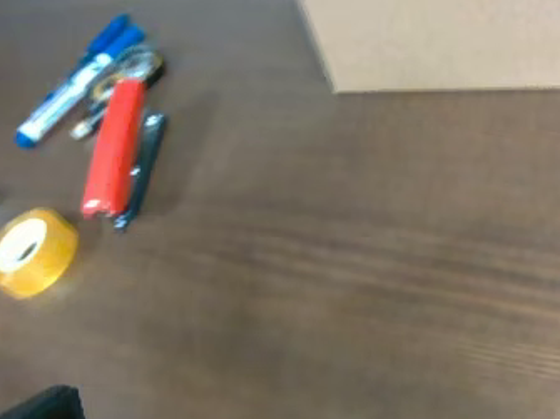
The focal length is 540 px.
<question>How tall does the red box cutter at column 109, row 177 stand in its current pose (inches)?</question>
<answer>1.6</answer>
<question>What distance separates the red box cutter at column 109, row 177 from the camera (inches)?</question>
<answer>13.4</answer>
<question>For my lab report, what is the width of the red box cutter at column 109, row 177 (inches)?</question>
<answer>1.0</answer>
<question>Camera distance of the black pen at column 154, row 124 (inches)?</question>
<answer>15.7</answer>
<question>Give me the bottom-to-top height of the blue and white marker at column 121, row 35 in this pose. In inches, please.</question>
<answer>0.6</answer>
